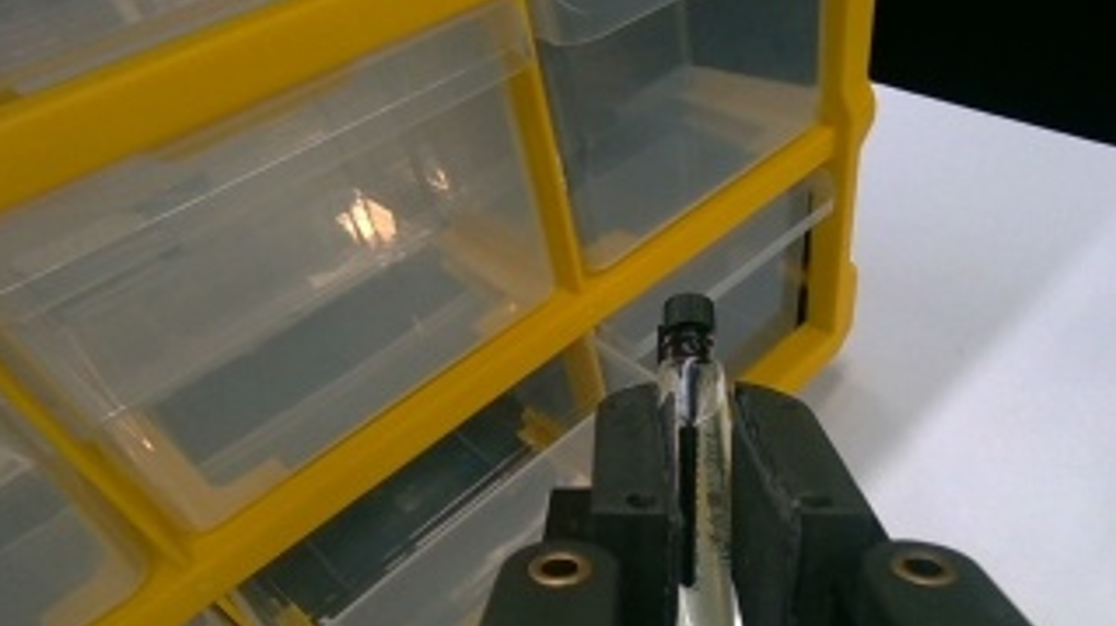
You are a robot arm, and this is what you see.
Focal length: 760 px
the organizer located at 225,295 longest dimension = 0.115 m
